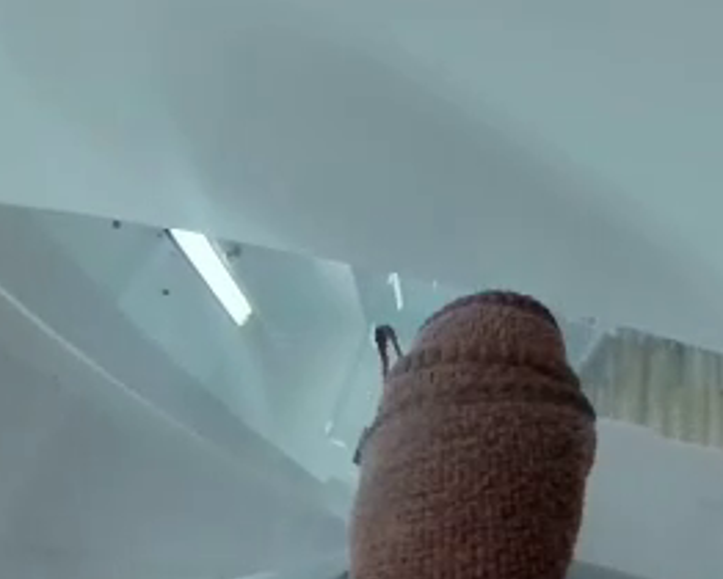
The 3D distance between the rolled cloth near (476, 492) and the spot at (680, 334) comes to 39.0cm.
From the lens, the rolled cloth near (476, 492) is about 6.4cm away.
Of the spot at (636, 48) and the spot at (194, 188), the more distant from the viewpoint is the spot at (194, 188).
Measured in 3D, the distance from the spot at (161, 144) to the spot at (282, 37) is 23.0cm.
